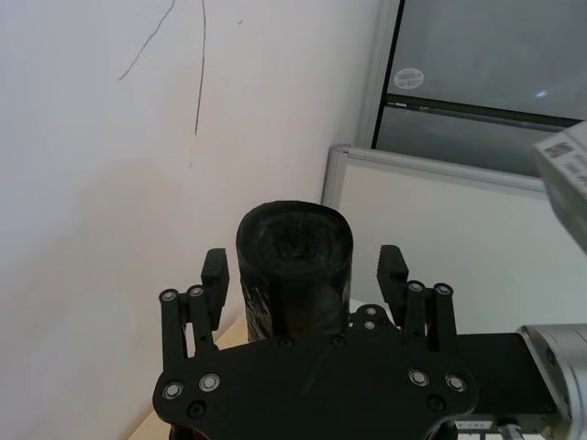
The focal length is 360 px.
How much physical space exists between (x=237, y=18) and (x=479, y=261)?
2.163 feet

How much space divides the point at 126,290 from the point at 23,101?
0.490 ft

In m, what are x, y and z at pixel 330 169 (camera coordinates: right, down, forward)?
(0.075, -0.104, 0.718)

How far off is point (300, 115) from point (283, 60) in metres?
0.119

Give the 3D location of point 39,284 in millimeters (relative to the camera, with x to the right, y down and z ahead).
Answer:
(-137, 34, 194)

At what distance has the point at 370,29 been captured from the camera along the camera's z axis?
2.509 ft

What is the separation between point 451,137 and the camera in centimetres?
105.9

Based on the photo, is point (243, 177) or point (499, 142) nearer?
point (243, 177)

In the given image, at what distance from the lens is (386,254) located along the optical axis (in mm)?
171

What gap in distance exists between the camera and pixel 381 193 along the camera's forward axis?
0.724 meters

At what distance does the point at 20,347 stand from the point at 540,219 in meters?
0.791

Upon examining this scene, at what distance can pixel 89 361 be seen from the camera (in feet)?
0.797

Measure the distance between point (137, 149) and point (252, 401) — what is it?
7.00 inches

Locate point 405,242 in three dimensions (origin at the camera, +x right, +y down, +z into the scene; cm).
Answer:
(23.3, 4.3, 74.4)

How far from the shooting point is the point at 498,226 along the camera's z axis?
0.700 m

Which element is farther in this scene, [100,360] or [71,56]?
[100,360]

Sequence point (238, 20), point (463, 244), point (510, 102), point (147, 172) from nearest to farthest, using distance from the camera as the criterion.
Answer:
point (147, 172), point (238, 20), point (463, 244), point (510, 102)

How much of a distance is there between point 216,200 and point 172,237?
2.50 inches

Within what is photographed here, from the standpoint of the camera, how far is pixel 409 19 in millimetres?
967

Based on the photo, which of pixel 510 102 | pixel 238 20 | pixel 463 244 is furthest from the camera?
pixel 510 102

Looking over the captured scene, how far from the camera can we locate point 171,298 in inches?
6.35

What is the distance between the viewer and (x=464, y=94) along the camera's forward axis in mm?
1011

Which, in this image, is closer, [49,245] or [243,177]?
[49,245]
